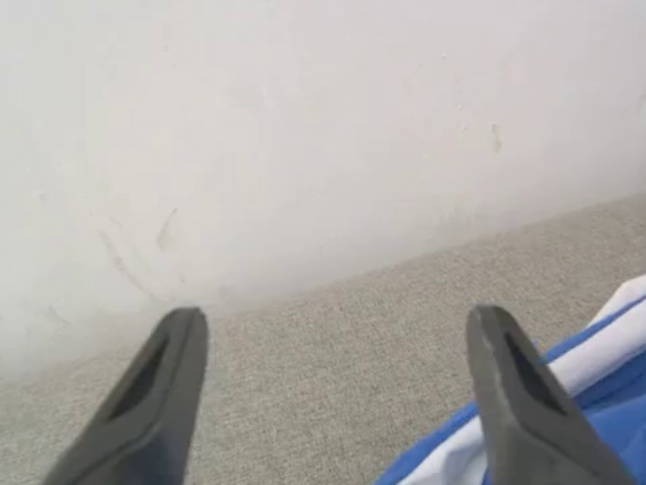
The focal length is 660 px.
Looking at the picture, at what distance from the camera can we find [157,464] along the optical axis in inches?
3.28

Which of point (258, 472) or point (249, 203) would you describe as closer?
point (258, 472)

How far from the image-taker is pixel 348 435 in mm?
253

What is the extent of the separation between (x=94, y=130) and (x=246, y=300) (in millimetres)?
166

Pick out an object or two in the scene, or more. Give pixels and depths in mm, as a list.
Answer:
- pale wall (177, 6): 364 mm

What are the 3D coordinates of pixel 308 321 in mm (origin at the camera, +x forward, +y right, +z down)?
(325, -7, 39)

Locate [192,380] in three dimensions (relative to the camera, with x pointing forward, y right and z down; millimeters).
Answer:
(95, -18, 20)

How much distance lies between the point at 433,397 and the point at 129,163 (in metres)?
0.256

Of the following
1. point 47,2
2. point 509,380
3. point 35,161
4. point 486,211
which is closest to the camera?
point 509,380

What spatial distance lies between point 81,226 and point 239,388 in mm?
203

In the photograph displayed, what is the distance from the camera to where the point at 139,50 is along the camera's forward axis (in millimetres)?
375

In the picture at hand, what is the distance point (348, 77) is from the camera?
40.6cm

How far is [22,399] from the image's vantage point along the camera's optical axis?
0.336 metres

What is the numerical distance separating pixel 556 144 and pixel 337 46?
0.177m

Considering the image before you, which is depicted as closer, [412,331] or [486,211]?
[412,331]

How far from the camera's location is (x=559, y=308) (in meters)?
0.283

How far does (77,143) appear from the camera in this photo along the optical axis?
405mm

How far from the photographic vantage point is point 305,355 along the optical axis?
0.303m
